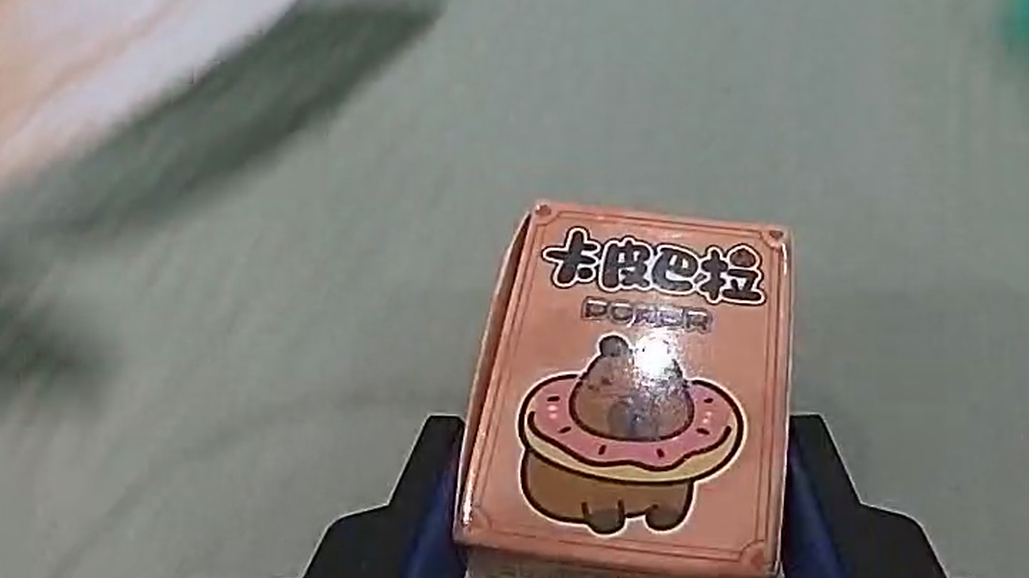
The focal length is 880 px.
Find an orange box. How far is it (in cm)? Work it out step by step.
Location: (623, 461)
Opposite edges: (471, 390), (787, 423)
Apparent size = √((787 - 471)² + (423 - 390)²) = 318 px
Actual size ≈ 4.0 cm
Distance from the camera = focal length · actual size / apparent size = 880 · 4.0 / 318 = 11.1 cm
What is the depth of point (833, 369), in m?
0.152
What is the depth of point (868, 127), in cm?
18.6
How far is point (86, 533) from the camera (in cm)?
12.5
